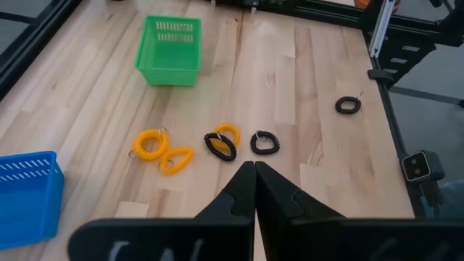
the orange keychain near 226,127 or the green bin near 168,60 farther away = green bin
